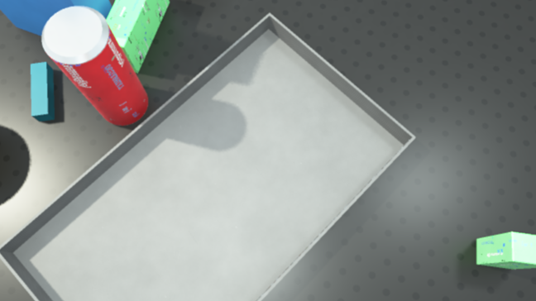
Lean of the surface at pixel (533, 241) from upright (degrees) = 90 deg
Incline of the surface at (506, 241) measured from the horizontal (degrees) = 90 deg
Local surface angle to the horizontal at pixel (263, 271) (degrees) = 0 deg
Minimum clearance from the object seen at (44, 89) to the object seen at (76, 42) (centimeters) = 5.1 cm
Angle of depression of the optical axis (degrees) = 71 deg
